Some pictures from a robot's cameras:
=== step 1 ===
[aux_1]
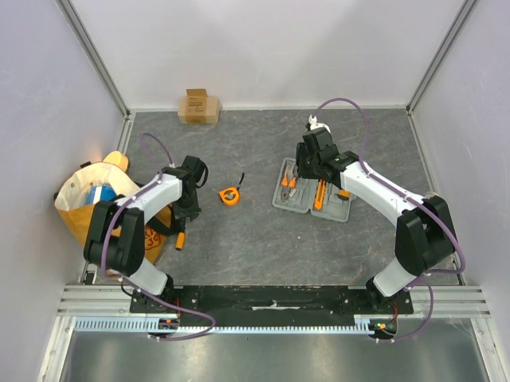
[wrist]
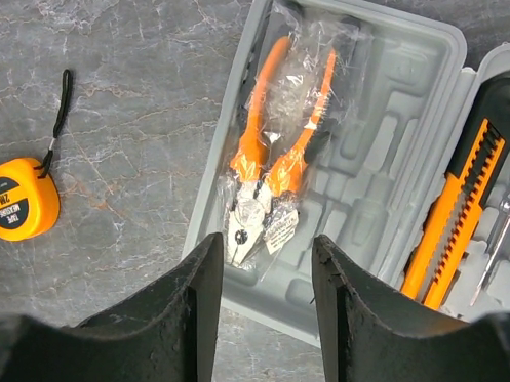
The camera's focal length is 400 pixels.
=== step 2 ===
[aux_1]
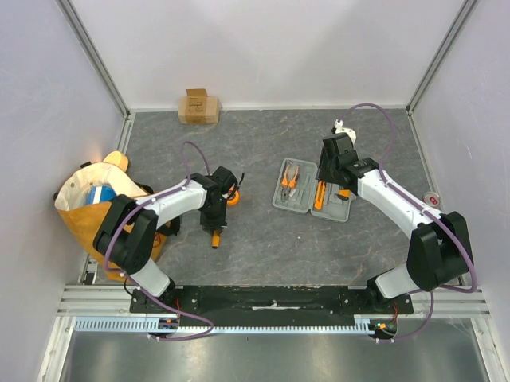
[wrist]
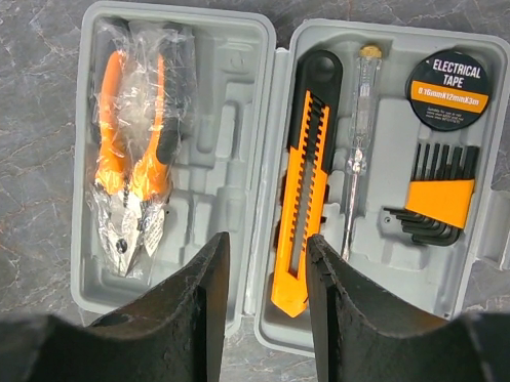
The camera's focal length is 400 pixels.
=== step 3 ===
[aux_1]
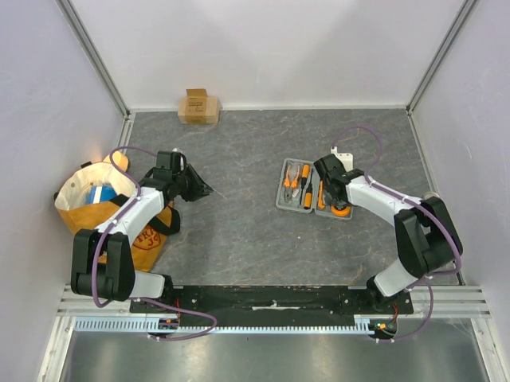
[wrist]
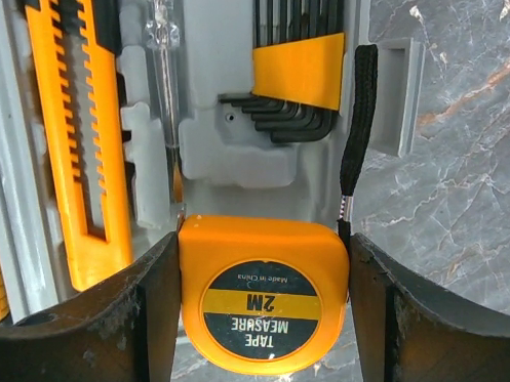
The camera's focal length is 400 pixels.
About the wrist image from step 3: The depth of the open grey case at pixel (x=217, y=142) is 15.6 centimetres.
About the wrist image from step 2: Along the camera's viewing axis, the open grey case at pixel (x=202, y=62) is 25.3 centimetres out.
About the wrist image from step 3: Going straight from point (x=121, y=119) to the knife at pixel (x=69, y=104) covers 1.7 centimetres.
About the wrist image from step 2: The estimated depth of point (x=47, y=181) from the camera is 29.7 centimetres.
